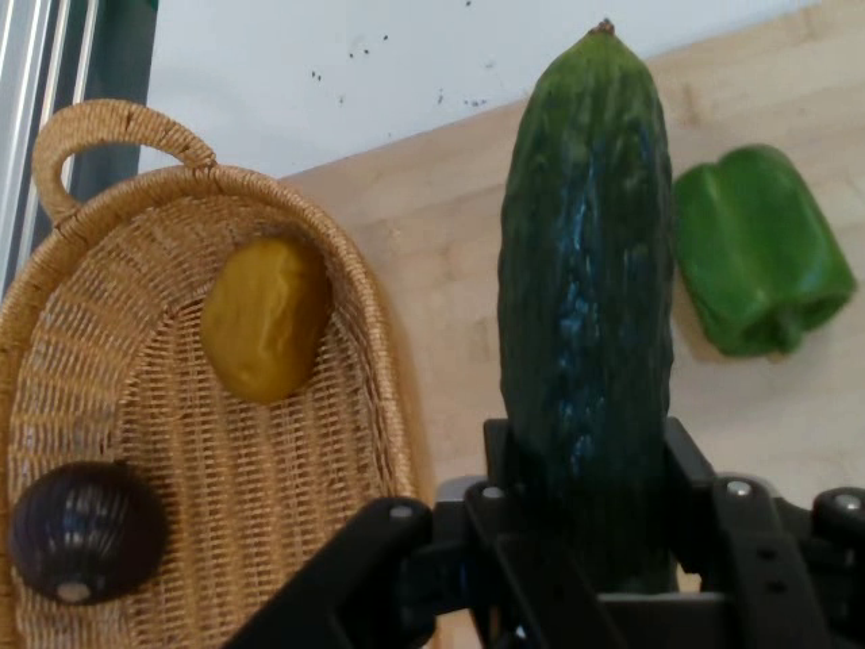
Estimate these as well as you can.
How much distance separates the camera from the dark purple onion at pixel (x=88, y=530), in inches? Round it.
17 in

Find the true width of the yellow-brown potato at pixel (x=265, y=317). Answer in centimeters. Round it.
6 cm

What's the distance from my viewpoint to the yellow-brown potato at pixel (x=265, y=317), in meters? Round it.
0.43 m

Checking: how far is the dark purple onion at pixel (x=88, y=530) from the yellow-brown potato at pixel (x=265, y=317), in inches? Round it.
6 in

